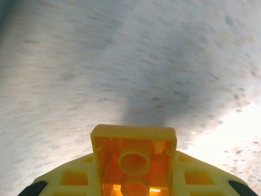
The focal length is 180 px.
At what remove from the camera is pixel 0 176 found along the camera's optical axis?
0.18 metres

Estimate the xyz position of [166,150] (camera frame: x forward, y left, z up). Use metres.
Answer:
(0.063, -0.013, -0.018)

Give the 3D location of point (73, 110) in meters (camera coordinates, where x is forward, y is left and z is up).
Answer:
(0.137, 0.044, -0.010)

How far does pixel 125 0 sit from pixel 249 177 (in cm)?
13.6

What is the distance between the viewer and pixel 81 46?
0.397 feet

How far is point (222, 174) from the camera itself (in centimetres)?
6.6

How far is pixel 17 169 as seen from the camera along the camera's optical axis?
0.572 feet

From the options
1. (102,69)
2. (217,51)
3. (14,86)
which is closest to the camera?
(217,51)

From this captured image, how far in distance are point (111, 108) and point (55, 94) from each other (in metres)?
0.05

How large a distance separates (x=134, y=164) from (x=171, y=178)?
0.050 feet

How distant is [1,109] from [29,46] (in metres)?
0.07

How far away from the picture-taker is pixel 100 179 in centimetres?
6.7

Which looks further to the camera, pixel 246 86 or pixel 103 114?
pixel 103 114

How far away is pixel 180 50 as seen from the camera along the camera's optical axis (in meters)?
0.10

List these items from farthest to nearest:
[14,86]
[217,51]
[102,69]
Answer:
[14,86], [102,69], [217,51]

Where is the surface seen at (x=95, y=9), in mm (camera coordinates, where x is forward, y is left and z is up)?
(112, 22, 56)

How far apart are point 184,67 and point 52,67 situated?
0.09 meters

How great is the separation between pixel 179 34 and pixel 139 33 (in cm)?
2.4

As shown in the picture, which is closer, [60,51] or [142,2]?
[142,2]

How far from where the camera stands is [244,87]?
9.9 cm

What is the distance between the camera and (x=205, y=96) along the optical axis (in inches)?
4.21

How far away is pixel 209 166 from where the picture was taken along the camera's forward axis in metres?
0.07
